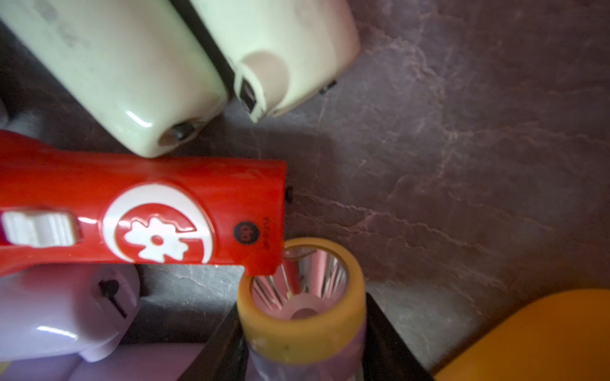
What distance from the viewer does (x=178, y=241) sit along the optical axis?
0.216 ft

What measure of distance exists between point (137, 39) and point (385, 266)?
115 millimetres

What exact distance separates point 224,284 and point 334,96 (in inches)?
3.82

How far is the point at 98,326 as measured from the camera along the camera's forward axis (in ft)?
0.27

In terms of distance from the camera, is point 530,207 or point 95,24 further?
point 530,207

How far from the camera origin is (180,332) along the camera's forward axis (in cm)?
11.7

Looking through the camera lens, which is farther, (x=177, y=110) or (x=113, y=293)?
(x=113, y=293)

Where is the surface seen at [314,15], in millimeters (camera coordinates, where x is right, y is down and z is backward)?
(3, -35, -47)

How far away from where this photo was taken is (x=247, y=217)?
0.07 meters

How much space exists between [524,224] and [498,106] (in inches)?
2.01

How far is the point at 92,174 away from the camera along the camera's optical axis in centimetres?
6.3

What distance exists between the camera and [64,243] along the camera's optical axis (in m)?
0.06

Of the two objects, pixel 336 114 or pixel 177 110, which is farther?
pixel 336 114

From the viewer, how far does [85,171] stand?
64mm

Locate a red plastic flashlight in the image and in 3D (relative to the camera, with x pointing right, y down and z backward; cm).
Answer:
[164, 215], at (-4.0, 0.8, -6.3)

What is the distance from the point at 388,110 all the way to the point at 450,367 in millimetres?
124

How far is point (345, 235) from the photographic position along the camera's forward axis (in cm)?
9.9

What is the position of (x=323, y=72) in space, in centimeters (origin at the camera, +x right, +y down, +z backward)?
(0.6, -2.6, -5.2)
